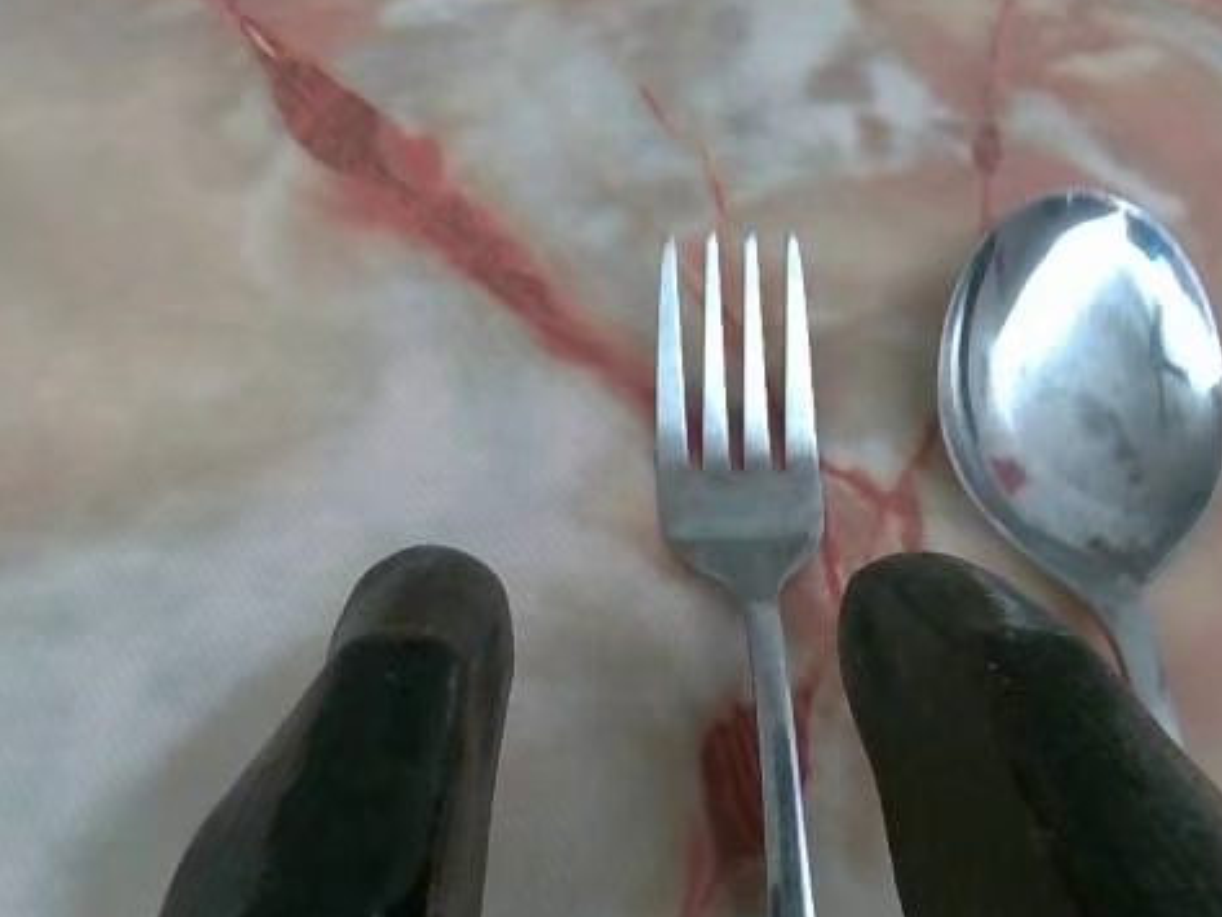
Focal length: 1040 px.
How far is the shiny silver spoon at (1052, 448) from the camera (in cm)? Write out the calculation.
Actual size ≈ 3.6 cm
Endpoints: (944, 431), (1217, 476)
Apparent size = √((1217 - 944)² + (476 - 431)²) = 277 px
Depth = focal length × actual size / apparent size = 1040 × 3.6 / 277 = 13.5 cm
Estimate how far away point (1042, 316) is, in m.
0.145
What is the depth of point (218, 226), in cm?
17.8
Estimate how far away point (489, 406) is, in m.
0.157
